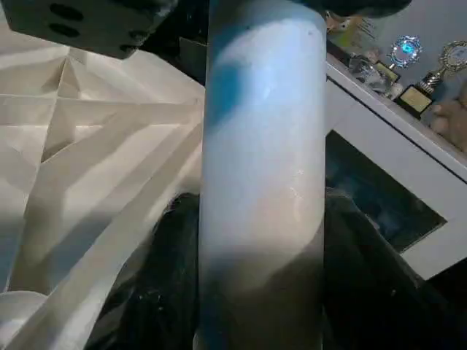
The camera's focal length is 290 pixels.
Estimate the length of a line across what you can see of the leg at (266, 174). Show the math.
True span: about 3.7 cm
Edge pixels: (202, 173), (324, 176)
Span in the image = sqrt((324 - 202)^2 + (176 - 173)^2) = 122 px
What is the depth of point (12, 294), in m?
0.168
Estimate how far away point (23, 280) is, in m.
0.180
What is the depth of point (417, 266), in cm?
56.5
